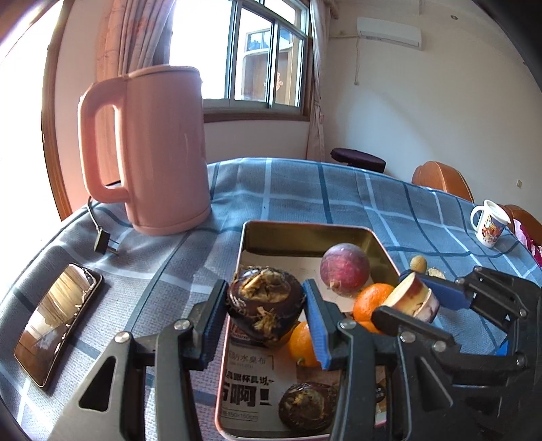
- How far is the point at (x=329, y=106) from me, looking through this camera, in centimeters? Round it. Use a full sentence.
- The z-distance from the camera to the point at (x=329, y=106) is 214 cm.
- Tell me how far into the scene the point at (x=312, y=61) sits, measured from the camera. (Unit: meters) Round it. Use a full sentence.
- The camera is separated from the point at (x=312, y=61) by 1.66 m.
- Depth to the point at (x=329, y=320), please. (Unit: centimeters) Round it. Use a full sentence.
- The camera is separated from the point at (x=329, y=320) by 8 cm.
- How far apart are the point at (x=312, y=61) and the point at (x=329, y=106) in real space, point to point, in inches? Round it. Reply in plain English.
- Straight-line distance, the point at (x=312, y=61) to the point at (x=329, y=106): 25 in.
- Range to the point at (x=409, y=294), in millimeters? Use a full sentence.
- The point at (x=409, y=294) sits 93 mm from the camera.
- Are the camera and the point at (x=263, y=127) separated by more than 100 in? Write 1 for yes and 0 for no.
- 0
